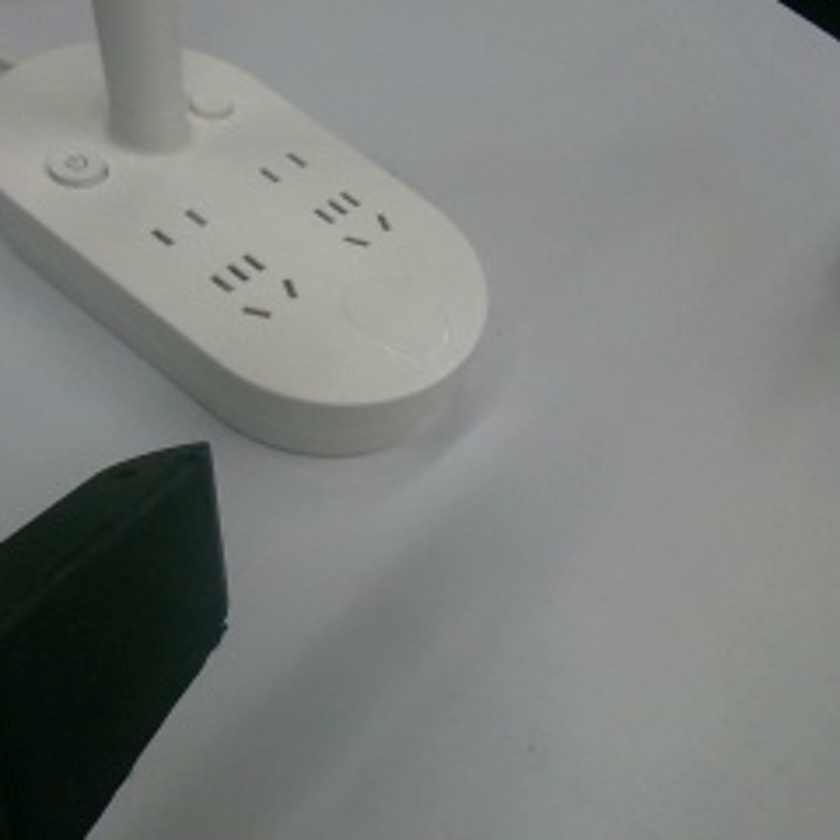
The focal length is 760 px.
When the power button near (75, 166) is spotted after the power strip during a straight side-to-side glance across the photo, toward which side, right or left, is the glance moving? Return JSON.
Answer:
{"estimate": "left"}
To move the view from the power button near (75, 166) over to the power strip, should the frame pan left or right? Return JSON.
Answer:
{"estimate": "right"}
